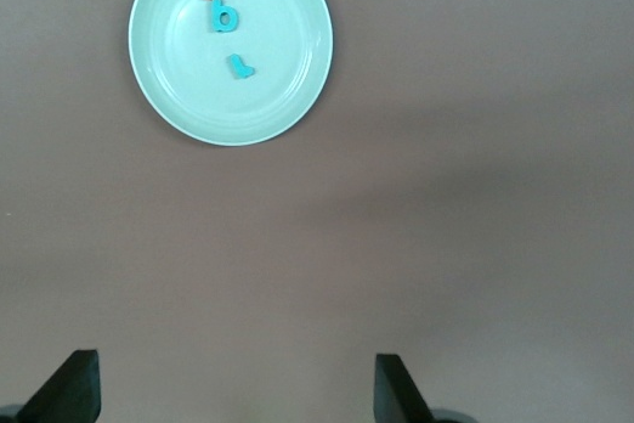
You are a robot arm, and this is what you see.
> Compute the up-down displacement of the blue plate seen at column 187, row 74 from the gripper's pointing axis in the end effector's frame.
14.3 centimetres up
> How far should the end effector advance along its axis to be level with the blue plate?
33.8 centimetres
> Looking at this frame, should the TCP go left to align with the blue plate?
yes
